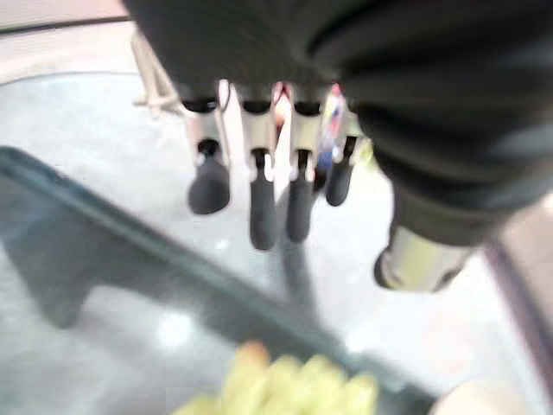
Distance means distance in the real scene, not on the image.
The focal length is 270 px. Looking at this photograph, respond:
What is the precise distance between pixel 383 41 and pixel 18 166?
0.354 m

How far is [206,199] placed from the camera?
10.5cm

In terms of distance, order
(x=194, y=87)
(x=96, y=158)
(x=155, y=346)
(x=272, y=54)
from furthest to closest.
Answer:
(x=96, y=158)
(x=155, y=346)
(x=194, y=87)
(x=272, y=54)

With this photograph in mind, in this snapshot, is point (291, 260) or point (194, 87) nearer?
point (194, 87)

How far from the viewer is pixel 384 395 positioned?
26.6 cm

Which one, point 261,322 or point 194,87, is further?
point 261,322

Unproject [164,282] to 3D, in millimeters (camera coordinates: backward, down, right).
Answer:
(-252, 54, -109)

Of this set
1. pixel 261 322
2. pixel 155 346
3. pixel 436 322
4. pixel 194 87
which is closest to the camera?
pixel 194 87

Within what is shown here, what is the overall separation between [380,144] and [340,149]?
0.220 ft

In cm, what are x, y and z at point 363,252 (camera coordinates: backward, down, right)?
(-40.1, 4.1, 11.9)

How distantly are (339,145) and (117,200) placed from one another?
25.8cm

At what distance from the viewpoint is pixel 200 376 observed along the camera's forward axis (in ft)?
0.707

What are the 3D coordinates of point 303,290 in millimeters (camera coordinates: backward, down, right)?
(-308, 76, 24)

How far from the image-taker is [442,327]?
0.378 m

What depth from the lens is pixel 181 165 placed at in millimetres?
355

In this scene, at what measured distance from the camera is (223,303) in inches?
10.15

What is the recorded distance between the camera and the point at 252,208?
135 millimetres

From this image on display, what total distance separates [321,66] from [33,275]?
269mm

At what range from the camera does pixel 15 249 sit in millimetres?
222

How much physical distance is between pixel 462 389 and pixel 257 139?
0.997 ft

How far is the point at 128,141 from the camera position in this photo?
0.343m

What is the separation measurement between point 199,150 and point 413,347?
1.109 ft

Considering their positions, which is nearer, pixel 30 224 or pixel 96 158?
pixel 30 224
